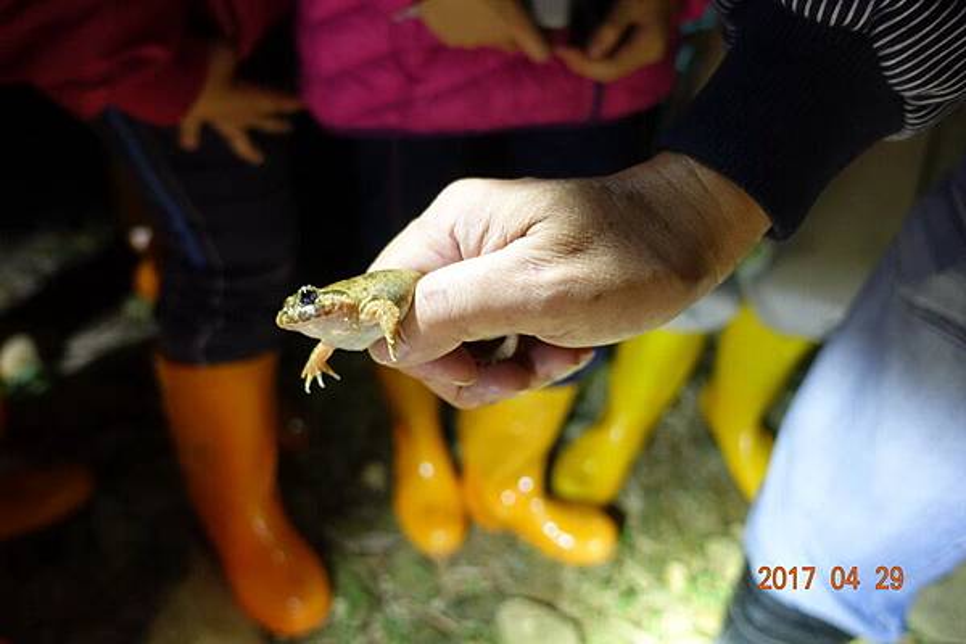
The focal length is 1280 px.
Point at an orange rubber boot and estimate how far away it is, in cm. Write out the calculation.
Position in the image: (243, 488)
Edge pixels: (202, 366), (295, 633)
Size in the image = √((295 - 202)² + (633 - 366)²) = 283 px
True size ≈ 30.0 cm
Distance = focal length · true size / size in the image = 1280 · 30.0 / 283 = 135.7 cm
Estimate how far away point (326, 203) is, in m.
1.419
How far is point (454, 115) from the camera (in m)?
1.104
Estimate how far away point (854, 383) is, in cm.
98.1
